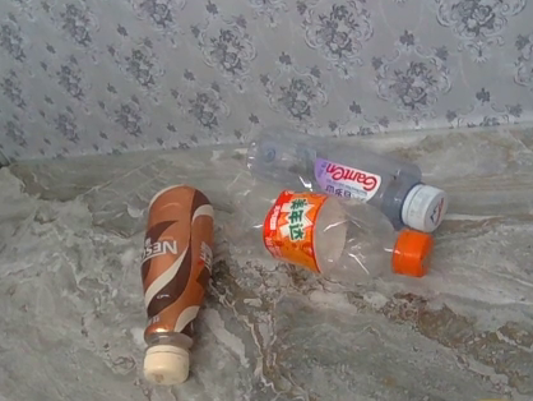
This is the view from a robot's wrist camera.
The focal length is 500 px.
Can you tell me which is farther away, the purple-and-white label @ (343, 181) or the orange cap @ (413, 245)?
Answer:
purple-and-white label
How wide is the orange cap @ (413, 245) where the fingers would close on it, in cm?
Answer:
2.5
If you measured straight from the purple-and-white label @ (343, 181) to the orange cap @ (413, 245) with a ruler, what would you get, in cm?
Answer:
8.0
